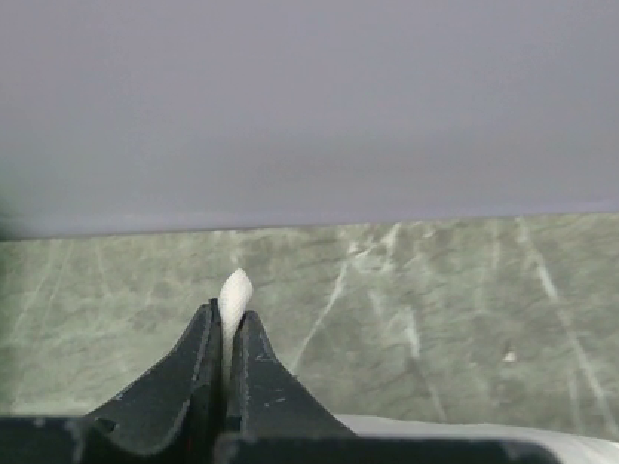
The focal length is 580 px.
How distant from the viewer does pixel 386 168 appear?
0.348 metres

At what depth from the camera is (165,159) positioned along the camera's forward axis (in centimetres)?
31.1

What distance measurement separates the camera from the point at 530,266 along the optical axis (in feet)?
1.278

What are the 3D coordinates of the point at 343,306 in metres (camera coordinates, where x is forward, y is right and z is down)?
(0.355, 0.020, 0.045)

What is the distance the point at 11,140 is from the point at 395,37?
0.191 meters

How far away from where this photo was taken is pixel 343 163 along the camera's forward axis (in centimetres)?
33.9

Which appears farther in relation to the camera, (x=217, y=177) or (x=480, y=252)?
(x=480, y=252)

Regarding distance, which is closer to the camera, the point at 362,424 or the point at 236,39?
the point at 236,39

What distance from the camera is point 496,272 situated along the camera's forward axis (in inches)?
15.08

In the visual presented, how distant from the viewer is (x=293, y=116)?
0.965 ft

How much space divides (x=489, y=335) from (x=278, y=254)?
0.138m

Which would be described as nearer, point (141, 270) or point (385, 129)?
point (385, 129)

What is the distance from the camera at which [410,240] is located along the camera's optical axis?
0.382 m

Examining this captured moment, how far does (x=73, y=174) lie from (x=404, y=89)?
18.1 cm

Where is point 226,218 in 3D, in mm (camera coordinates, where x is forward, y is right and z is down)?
(365, -53, -8)

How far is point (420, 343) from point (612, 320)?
129mm

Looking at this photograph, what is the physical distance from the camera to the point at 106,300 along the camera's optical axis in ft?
1.083

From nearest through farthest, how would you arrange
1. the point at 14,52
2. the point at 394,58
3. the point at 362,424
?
the point at 14,52 → the point at 394,58 → the point at 362,424

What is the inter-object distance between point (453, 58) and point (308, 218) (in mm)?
140

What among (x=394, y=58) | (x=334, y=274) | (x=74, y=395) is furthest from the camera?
(x=334, y=274)

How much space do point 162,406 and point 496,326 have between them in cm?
31.7

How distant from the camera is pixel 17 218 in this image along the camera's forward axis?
0.338 meters

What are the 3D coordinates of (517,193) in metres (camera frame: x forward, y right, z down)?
(0.393, 0.135, -0.025)
